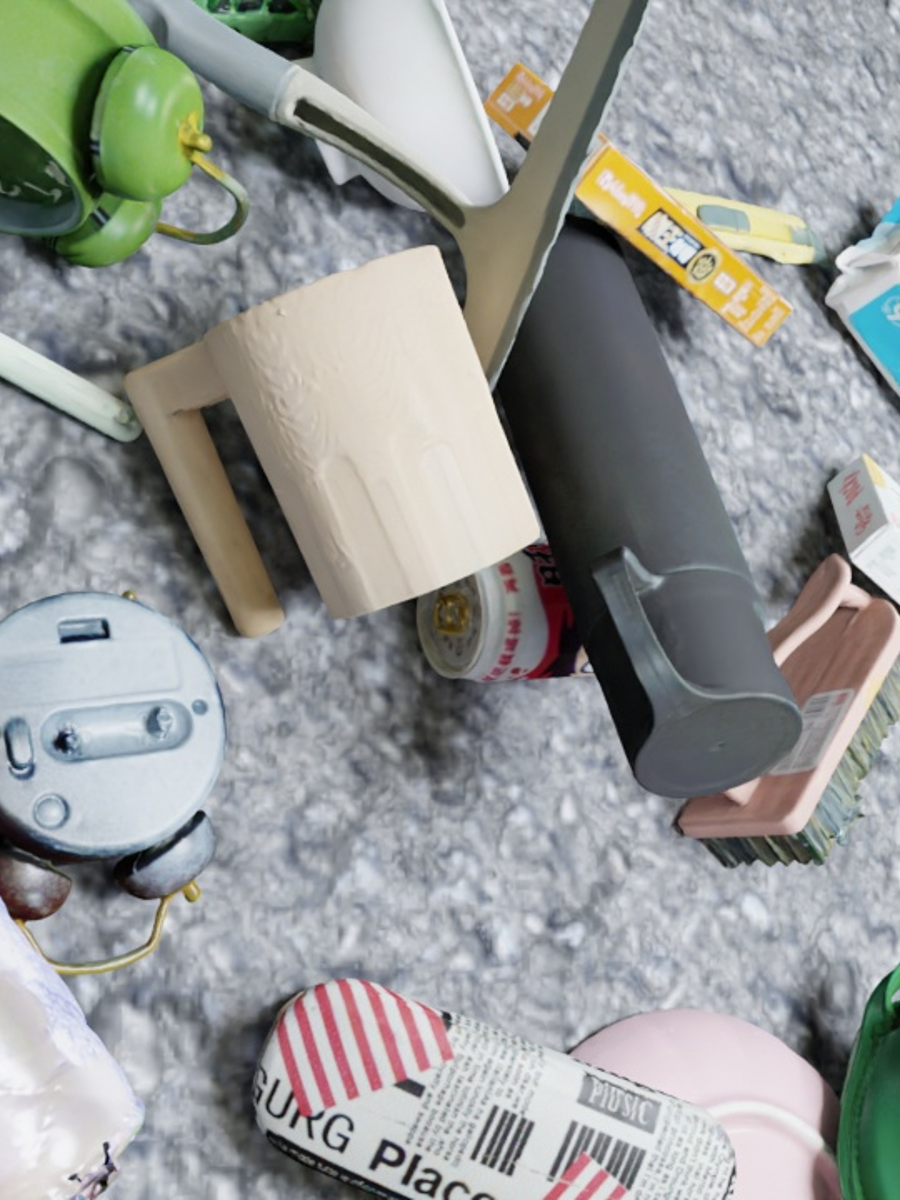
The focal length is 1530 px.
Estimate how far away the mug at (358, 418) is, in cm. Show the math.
Edges: (179, 507), (490, 389)
Physical size parallel to the image plane ~ 11.4 cm
Size in the image = sqrt((490 - 179)**2 + (507 - 389)**2) = 333 px
Depth = focal length * physical size / size in the image = 1530 * 11.4 / 333 = 52.4 cm
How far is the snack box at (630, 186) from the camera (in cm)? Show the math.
Edges: (502, 77), (790, 306)
Physical size parallel to the image plane ~ 15.6 cm
Size in the image = sqrt((790 - 502)**2 + (306 - 77)**2) = 368 px
Depth = focal length * physical size / size in the image = 1530 * 15.6 / 368 = 64.9 cm
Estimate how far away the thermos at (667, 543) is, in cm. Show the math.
Edges: (550, 252), (756, 779)
Physical size parallel to the image plane ~ 20.7 cm
Size in the image = sqrt((756 - 550)**2 + (779 - 252)**2) = 566 px
Depth = focal length * physical size / size in the image = 1530 * 20.7 / 566 = 56.0 cm
